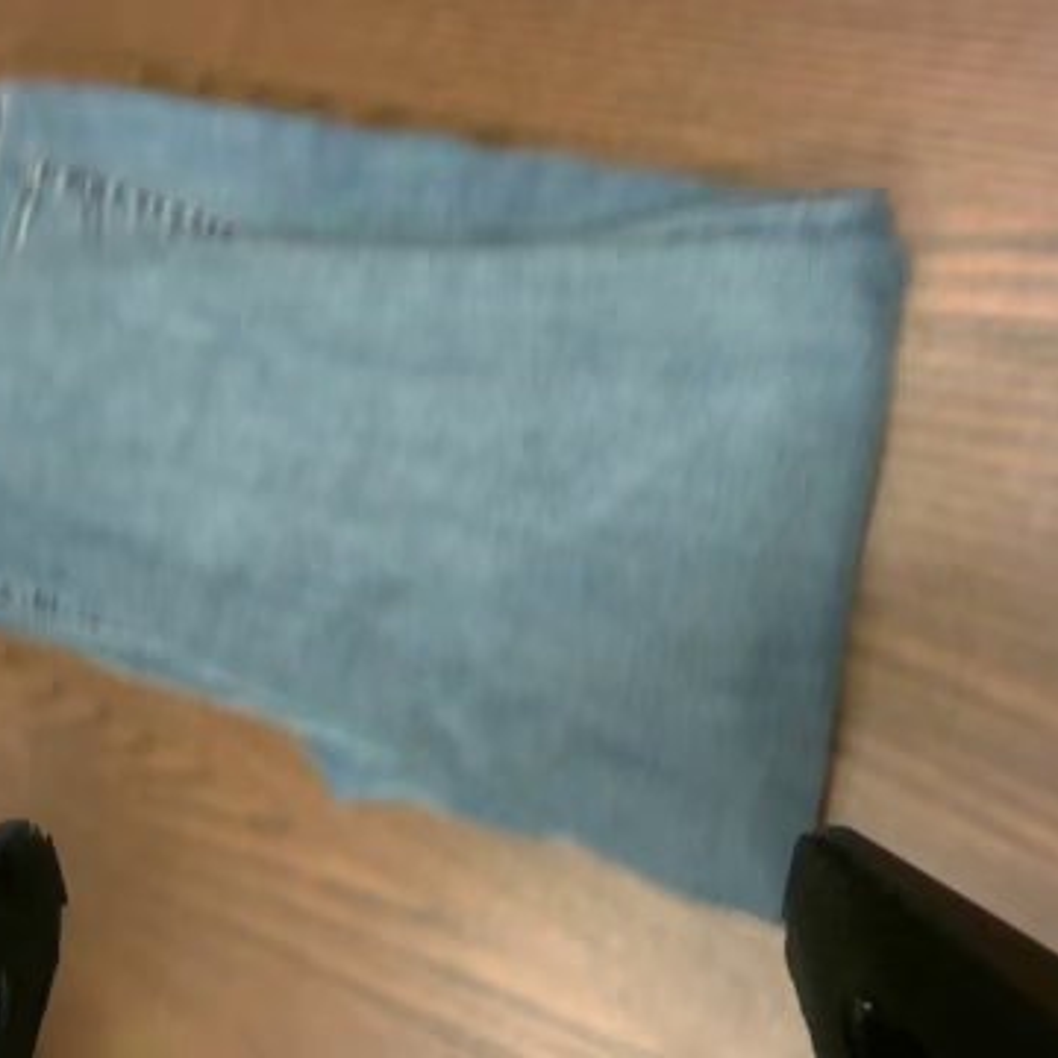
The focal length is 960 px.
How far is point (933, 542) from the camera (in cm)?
27.6
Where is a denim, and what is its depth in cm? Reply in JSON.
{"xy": [354, 421], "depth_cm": 37.0}
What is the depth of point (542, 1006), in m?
0.344
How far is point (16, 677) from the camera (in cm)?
47.6
